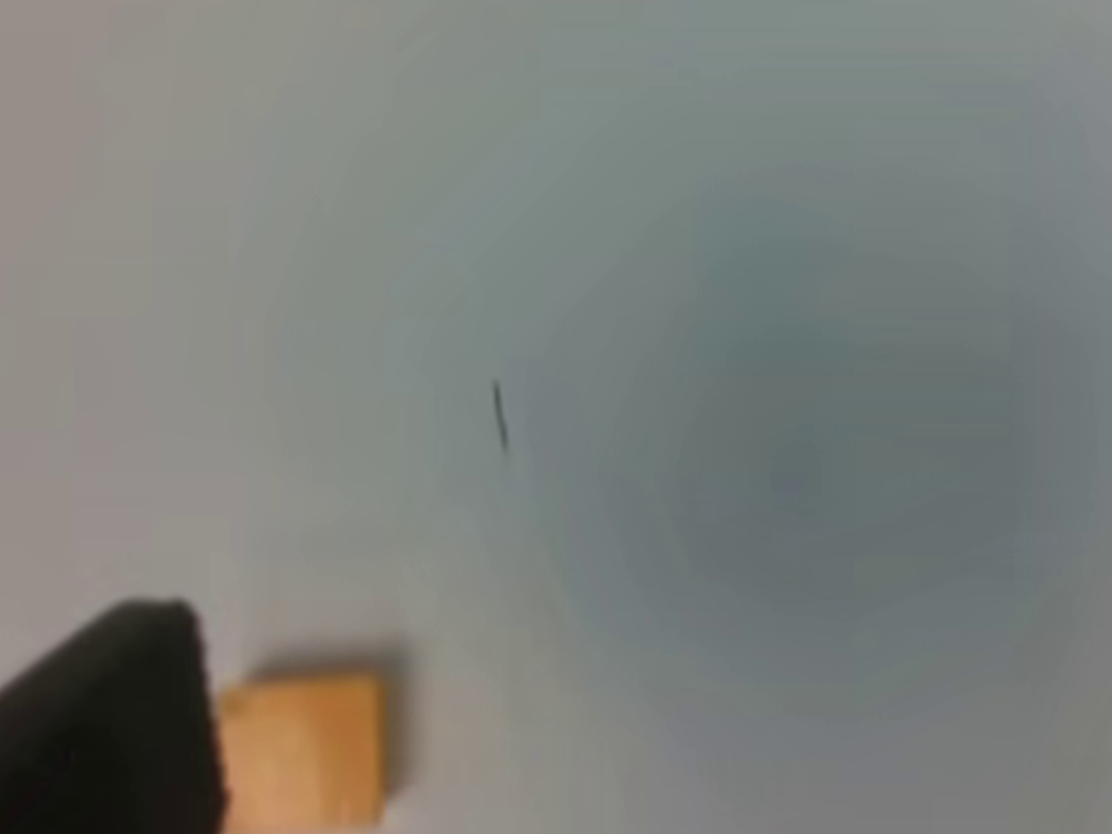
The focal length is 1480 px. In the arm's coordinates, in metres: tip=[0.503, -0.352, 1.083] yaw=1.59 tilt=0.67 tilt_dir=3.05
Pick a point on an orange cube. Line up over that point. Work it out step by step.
Orange cube: pixel (303, 749)
Spot straight below the gripper: (579, 682)
Error right in the picture: about -0.071 m
Error up in the picture: about -0.016 m
Picture right, in the arm's axes = (cos(yaw), sin(yaw)) = (cos(1.59), sin(1.59)) = (-0.019, 1.000)
Picture up, in the arm's axes = (-sin(yaw), cos(yaw)) = (-1.000, -0.019)
Move = error right * picture right + error up * picture up = -0.071 * (-0.019, 1.000) + (-0.016) * (-1.000, -0.019) = (0.017, -0.071) m
New position = tip + move = (0.503, -0.352) + (0.017, -0.071) = (0.520, -0.423) m
Distance to move = sqrt(0.017^2 + (-0.071)^2) = 0.073 m
Lined up before the move (within 0.02 m)? 0.073 >= 0.02, so no
